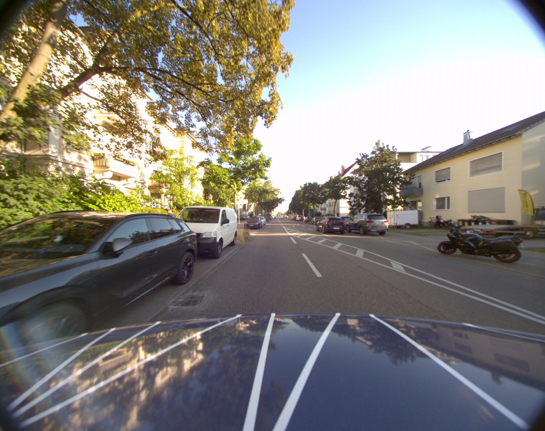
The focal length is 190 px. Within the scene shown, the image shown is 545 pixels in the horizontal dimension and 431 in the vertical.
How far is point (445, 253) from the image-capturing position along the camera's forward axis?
786 centimetres

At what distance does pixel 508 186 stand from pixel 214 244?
22896 millimetres

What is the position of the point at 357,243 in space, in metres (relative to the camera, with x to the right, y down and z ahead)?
(5.21, 1.58, 11.89)

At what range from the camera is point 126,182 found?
15.5m

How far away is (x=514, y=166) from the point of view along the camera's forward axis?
588 inches

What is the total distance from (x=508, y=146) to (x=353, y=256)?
18.7m

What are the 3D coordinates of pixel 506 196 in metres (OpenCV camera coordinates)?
(18.83, -1.75, 15.50)

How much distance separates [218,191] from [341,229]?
78.9 feet

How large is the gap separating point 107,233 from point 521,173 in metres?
24.6

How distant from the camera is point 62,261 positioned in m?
2.25

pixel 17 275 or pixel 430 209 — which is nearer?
pixel 17 275

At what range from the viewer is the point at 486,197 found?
17.0 meters

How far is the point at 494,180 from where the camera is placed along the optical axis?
16.4 m

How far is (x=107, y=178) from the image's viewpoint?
13.5 m

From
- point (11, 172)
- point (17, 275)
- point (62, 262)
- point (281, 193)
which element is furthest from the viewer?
point (281, 193)

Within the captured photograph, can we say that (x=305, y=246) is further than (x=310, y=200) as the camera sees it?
No

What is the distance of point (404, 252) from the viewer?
30.1 ft

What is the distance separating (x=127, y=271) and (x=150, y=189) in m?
22.5

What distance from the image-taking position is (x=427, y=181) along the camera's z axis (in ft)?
77.2

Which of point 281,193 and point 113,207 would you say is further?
point 281,193

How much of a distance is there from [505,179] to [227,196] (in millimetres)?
34220

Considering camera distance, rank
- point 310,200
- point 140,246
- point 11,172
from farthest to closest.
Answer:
point 310,200 → point 11,172 → point 140,246

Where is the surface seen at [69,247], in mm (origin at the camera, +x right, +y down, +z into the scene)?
(-3505, 519, 3295)
